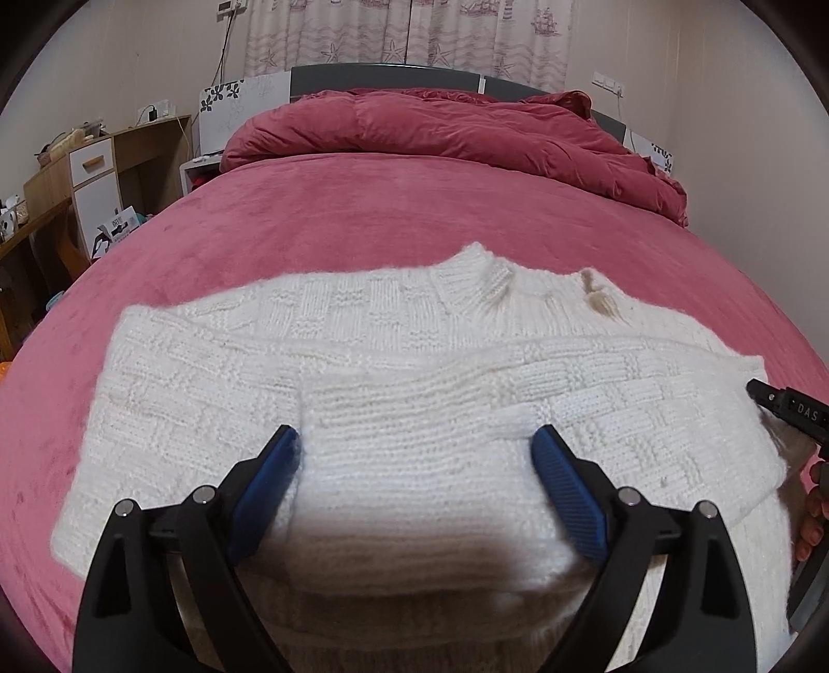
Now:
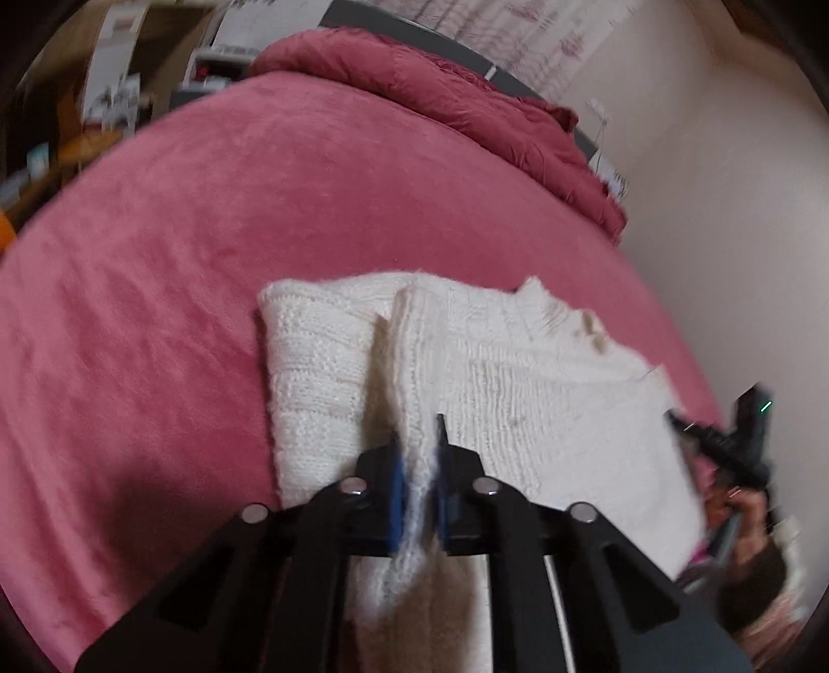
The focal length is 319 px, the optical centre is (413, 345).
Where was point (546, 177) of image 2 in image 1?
[581, 176]
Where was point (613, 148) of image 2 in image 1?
[639, 120]
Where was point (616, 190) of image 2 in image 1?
[661, 164]
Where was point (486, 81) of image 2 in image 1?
[480, 95]
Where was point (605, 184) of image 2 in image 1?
[648, 161]
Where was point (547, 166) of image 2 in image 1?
[577, 163]
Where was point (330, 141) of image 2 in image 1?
[199, 255]
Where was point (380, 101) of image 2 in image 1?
[346, 158]
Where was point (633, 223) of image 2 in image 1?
[692, 195]
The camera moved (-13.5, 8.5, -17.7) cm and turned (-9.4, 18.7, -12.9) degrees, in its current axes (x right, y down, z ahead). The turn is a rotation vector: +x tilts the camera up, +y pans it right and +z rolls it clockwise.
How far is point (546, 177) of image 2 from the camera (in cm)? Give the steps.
In image 1: (581, 176)
Lens distortion: too large to triangulate
Depth ~ 102.2 cm
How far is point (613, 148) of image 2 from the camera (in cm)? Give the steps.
In image 1: (639, 120)
Lens distortion: too large to triangulate
Depth ~ 169.5 cm
